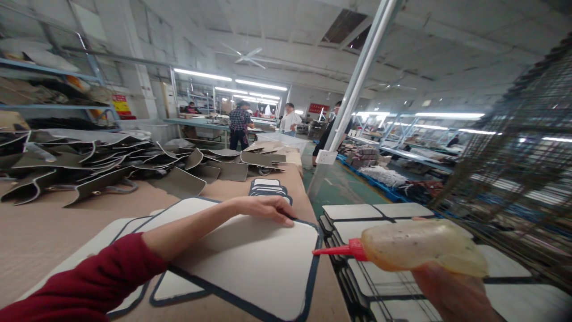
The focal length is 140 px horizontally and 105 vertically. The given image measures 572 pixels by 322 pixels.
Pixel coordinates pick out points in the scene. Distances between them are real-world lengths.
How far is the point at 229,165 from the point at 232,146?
2.67 metres

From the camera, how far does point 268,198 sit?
0.25 metres

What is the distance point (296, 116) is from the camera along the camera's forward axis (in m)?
2.76

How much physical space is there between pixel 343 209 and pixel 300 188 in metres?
0.30

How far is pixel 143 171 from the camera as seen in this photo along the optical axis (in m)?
0.80

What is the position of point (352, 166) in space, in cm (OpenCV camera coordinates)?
(160.6, 10.6, 348.1)

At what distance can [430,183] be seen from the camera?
2.21 metres

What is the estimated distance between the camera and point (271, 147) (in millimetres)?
1631

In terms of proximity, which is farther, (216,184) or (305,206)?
(216,184)

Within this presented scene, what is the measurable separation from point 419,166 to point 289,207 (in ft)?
15.89

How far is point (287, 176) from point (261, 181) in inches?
13.38

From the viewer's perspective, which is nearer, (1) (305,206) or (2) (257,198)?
(2) (257,198)

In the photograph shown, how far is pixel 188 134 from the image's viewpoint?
371.1 centimetres

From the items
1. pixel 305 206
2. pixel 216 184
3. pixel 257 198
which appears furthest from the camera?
pixel 216 184

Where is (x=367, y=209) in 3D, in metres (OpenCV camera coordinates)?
(0.479, 0.367, 0.837)

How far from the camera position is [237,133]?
9.507ft

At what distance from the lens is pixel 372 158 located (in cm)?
307.1

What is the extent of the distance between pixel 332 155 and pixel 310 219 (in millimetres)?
428

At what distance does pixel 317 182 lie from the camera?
815 mm

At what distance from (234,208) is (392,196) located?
9.546ft

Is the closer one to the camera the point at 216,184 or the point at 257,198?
the point at 257,198

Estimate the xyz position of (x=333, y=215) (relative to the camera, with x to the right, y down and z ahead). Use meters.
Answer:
(0.245, 0.373, 0.754)

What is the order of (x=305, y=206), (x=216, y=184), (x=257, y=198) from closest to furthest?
(x=257, y=198) → (x=305, y=206) → (x=216, y=184)
